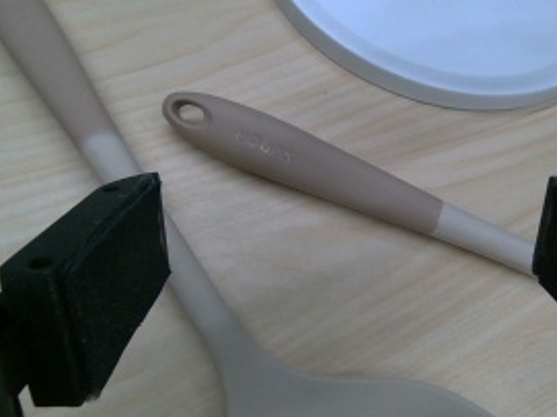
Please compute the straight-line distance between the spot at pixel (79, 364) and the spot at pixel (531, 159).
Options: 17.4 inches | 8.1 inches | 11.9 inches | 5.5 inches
8.1 inches
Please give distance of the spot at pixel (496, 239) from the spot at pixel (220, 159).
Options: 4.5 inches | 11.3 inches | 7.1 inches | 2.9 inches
4.5 inches
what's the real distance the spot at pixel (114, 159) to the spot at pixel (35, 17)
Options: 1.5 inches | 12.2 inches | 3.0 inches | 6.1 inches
3.0 inches
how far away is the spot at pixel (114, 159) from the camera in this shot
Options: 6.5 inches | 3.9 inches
6.5 inches
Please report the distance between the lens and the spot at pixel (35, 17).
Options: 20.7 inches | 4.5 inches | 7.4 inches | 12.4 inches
7.4 inches
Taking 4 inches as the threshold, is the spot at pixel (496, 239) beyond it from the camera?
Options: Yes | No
Yes
